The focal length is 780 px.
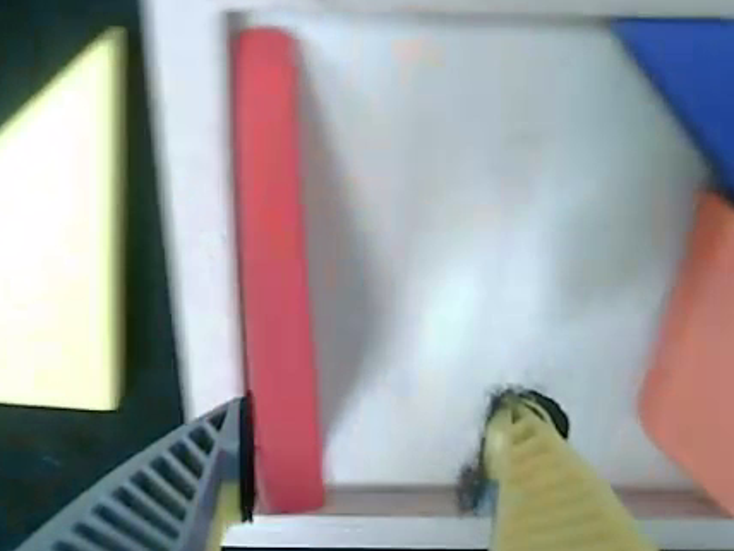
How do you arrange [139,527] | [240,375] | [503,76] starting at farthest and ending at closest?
1. [240,375]
2. [503,76]
3. [139,527]

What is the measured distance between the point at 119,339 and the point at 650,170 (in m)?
0.09

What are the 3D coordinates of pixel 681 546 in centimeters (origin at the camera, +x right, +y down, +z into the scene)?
(6.5, 5.6, 16.7)

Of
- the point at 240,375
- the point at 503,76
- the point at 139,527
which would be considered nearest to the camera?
the point at 139,527

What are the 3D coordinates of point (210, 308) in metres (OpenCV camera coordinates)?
(-0.026, 0.005, 0.128)

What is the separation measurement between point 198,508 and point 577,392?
0.249 feet

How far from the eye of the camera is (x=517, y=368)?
141mm

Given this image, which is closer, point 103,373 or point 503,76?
point 503,76

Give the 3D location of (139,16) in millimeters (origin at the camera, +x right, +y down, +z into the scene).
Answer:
(-31, -36, 107)

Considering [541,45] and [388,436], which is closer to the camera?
[541,45]

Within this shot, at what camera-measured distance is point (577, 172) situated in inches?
4.78

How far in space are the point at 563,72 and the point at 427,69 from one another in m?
0.02

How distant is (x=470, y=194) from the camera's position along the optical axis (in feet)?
0.40

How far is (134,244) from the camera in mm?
126

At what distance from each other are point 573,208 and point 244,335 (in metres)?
0.06

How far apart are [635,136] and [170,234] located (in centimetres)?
7.2

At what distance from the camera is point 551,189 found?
0.12 metres

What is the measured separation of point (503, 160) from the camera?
0.393ft

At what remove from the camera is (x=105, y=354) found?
5.28 inches

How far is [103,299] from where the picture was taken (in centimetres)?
12.8

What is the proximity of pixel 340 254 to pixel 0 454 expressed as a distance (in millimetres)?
82

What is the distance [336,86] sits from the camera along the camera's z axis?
112 mm

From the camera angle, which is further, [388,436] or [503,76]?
[388,436]
